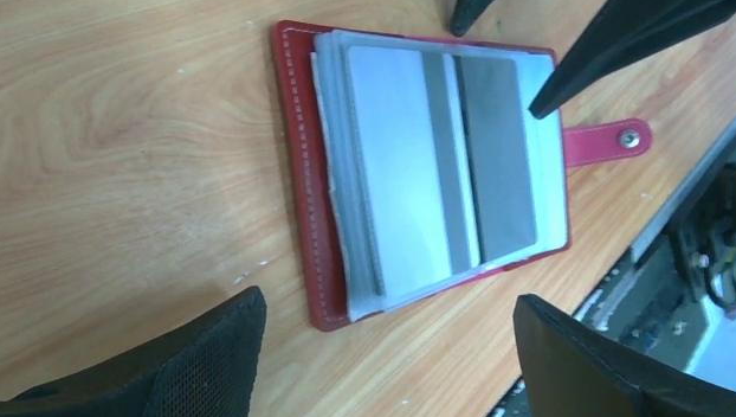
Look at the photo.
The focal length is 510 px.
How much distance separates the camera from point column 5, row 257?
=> 12.6 centimetres.
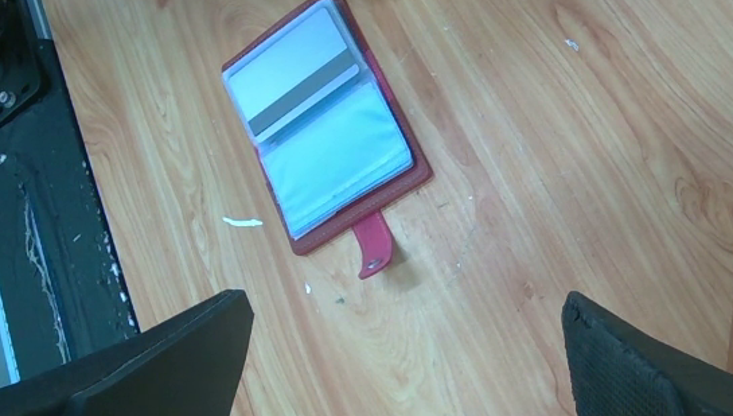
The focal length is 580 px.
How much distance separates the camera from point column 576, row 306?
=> 13.2 centimetres.
